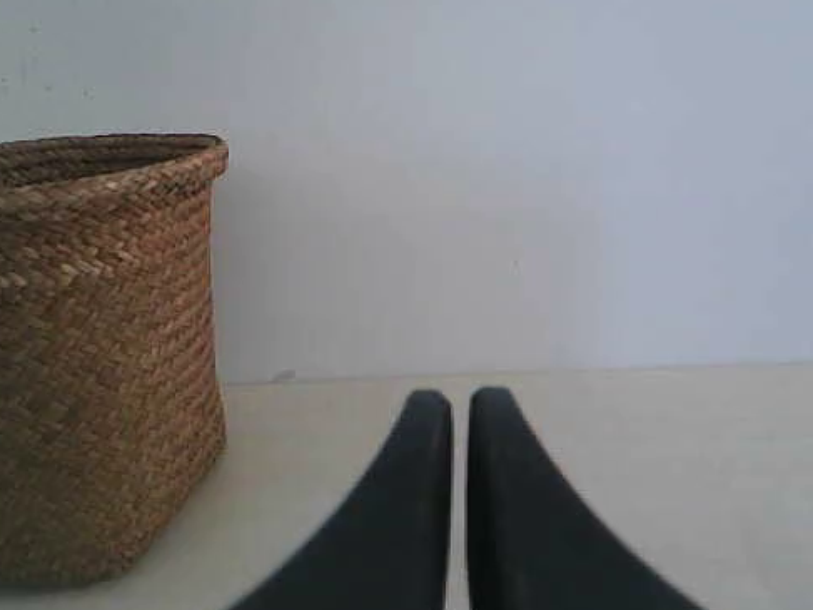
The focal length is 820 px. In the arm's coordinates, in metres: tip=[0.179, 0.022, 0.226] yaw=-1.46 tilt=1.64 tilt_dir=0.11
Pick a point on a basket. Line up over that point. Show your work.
Basket: pixel (70, 351)
Where the gripper would land: below the picture
Error right in the picture ≈ -0.225 m
Error up in the picture ≈ 0.315 m
Picture right, in the arm's axes = (cos(yaw), sin(yaw)) = (cos(-1.46), sin(-1.46)) = (0.111, -0.994)
Picture up, in the arm's axes = (-sin(yaw), cos(yaw)) = (0.994, 0.111)
Move = error right × picture right + error up × picture up = -0.225 × (0.111, -0.994) + 0.315 × (0.994, 0.111) = (0.288, 0.259) m
Goal = tip + move = (0.179, 0.022) + (0.288, 0.259) = (0.467, 0.281) m
Length of the move = √(0.288² + 0.259²) = 0.387 m
Lined up already (within 0.02 m)? 0.387 ≥ 0.02, so no
